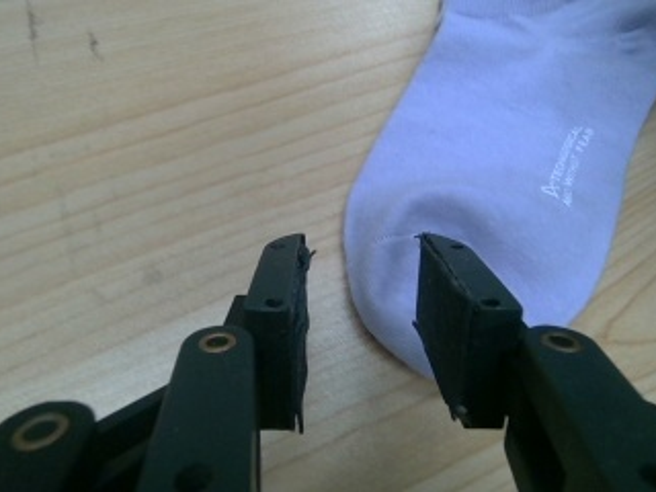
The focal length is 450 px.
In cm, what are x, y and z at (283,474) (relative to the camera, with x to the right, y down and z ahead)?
(-1.1, 5.7, 11.1)

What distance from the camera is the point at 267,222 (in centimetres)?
14.0

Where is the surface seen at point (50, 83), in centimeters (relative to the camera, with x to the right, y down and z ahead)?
(-10.0, -5.9, 15.8)

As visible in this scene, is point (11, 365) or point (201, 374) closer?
point (201, 374)

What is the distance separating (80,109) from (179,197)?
0.052m

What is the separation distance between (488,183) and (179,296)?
0.338 ft

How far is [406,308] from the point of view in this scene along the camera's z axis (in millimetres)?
117

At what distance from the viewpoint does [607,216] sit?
14.6cm

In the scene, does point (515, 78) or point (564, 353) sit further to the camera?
point (515, 78)

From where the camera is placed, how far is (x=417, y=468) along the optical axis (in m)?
0.113

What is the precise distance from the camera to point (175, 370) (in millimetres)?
64

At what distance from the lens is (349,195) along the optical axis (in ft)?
0.471

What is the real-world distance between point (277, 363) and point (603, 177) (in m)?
0.135

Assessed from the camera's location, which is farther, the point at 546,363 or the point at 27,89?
the point at 27,89

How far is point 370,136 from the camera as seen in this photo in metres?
0.158

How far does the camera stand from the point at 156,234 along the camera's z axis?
0.445 feet
